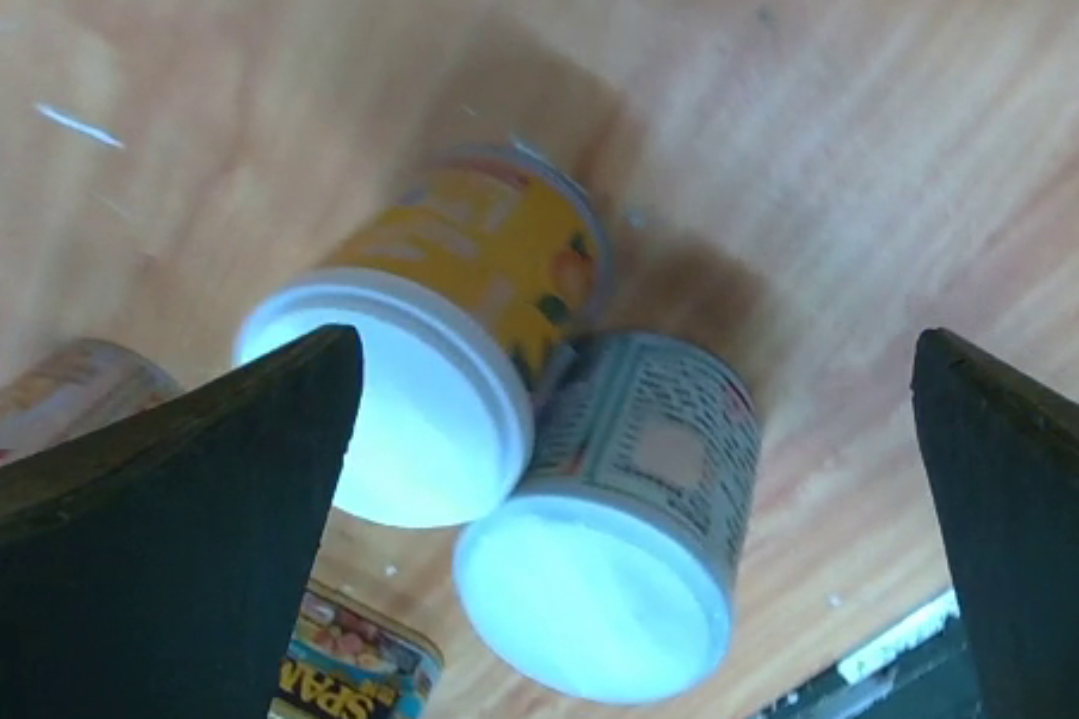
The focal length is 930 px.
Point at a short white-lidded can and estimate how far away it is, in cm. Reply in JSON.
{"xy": [597, 579], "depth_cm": 20.9}
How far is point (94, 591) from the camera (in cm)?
8.3
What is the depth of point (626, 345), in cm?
25.6
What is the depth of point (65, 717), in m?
0.079
